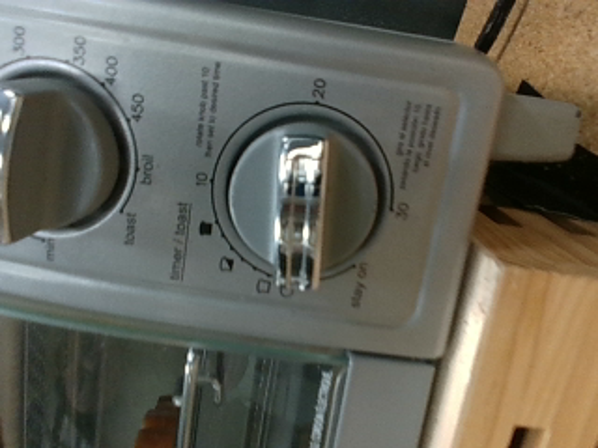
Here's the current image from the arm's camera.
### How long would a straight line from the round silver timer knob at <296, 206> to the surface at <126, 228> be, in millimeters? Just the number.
47

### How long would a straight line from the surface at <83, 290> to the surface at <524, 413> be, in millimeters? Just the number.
117

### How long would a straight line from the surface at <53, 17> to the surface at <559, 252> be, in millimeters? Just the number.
138

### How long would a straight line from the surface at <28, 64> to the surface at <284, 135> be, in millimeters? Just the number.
60

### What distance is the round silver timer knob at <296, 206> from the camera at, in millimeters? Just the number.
117

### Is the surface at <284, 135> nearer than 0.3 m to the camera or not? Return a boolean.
True

